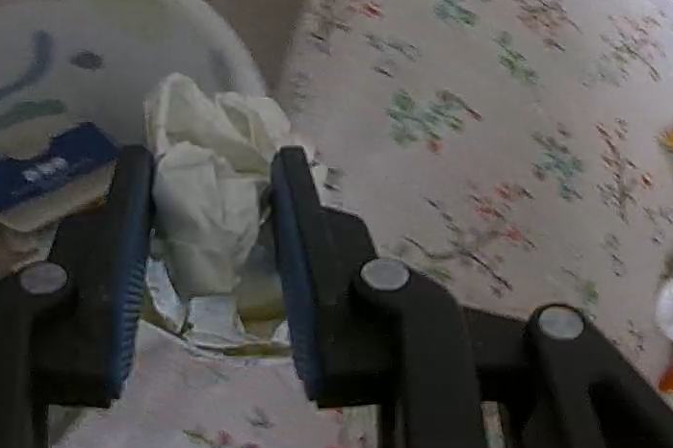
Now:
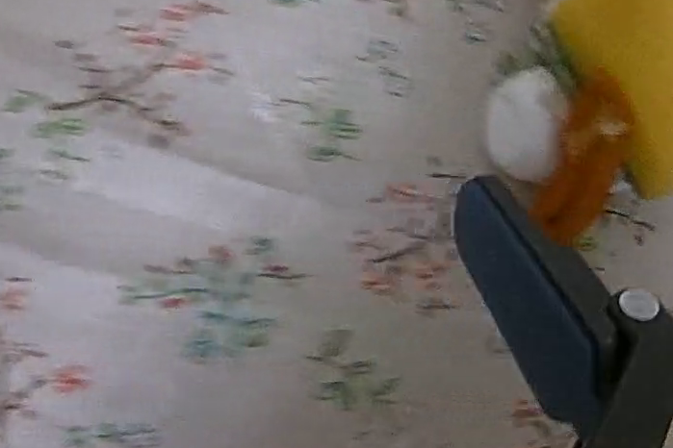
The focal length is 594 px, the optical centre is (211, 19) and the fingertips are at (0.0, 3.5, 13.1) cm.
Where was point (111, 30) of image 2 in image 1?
[465, 198]
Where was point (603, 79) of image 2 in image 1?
out of view
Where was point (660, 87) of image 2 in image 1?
out of view
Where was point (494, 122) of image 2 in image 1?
[663, 302]
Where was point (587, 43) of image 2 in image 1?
out of view
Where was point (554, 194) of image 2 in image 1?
out of view
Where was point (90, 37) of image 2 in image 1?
[452, 201]
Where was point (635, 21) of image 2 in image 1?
out of view
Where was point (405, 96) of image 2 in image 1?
[621, 276]
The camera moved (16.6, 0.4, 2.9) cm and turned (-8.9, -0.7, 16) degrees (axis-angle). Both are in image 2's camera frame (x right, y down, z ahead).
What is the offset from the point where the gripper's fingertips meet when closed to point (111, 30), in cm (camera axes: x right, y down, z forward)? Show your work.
Same point in image 1: (465, 198)
Lens distortion: too large to triangulate
Estimated depth ≈ 21.6 cm
Right of the camera = (x - centre x) * depth / focal length = (111 - 211) * 21.6 / 594 = -3.6 cm
Down from the camera = (y - centre y) * depth / focal length = (30 - 19) * 21.6 / 594 = 0.4 cm
Offset = (right, down, depth) - fingertips = (-3.6, 0.4, 21.6) - (0.0, 3.5, 13.1) = (-3.6, -3.1, 8.5) cm
If I closed now, would that point be between the fingertips? no
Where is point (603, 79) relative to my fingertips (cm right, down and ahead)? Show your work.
Same point in image 1: out of view, so can't triangulate
Estimated depth ≈ 16.9 cm
Right of the camera ≈ 13.3 cm
Down from the camera ≈ 2.0 cm
Offset = (right, down, depth) - fingertips = (13.3, 2.0, 16.9) - (0.0, 3.5, 13.1) = (13.3, -1.5, 3.8) cm
If I closed now, would that point be between the fingertips? no
